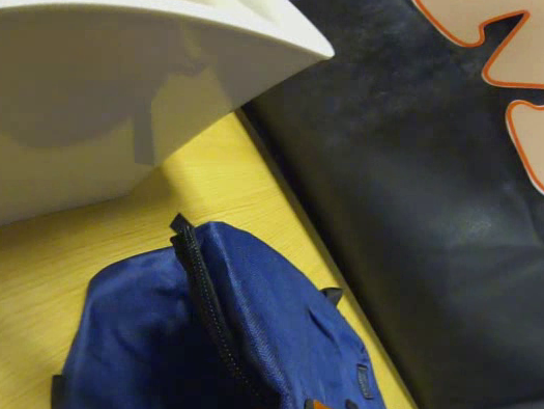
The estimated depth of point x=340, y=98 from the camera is 0.431 m.
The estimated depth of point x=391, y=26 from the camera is 0.363 m.
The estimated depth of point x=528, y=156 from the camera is 0.335 m.
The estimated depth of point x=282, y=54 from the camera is 0.148 m.
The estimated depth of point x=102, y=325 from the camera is 0.146 m.
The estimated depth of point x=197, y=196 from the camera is 0.322 m.
